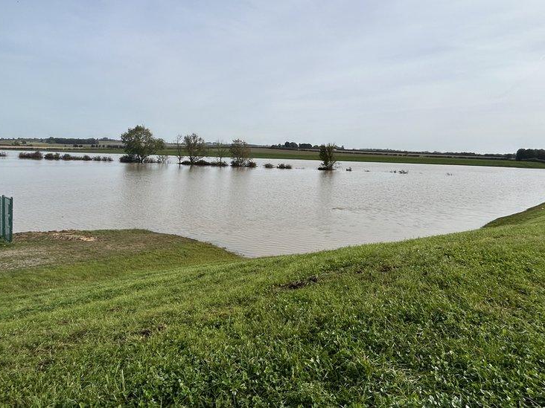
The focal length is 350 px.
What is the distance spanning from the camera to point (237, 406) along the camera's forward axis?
134 inches

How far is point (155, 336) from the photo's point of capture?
4.74 m

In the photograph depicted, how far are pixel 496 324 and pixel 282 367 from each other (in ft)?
8.98

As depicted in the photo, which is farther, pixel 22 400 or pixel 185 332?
pixel 185 332

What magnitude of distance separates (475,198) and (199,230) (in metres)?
31.4

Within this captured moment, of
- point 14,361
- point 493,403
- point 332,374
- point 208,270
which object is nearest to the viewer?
point 493,403

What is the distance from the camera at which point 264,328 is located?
4.68 meters

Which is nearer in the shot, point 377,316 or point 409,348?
point 409,348

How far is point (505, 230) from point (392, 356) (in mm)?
8767

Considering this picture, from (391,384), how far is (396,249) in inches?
195

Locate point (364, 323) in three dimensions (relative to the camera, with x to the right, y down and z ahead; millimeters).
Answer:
(1206, 1571, 4562)

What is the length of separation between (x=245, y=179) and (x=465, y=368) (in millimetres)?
54594

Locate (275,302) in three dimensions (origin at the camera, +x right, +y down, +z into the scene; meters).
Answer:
(0.06, 1.57, 5.54)

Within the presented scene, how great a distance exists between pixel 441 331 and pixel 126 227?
65.3 feet

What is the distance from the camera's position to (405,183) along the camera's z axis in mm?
54762

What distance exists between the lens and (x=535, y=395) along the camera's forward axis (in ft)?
10.4

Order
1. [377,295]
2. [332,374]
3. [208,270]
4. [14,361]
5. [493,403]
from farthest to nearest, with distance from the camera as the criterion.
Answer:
[208,270] → [377,295] → [14,361] → [332,374] → [493,403]

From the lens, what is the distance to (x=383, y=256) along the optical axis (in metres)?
7.36

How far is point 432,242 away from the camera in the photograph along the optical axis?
894 cm

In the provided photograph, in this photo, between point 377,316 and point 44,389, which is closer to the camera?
point 44,389

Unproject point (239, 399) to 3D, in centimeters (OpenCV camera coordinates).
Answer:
(-32, 191, 344)

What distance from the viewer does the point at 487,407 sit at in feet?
10.1

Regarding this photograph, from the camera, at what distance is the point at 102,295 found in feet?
26.5
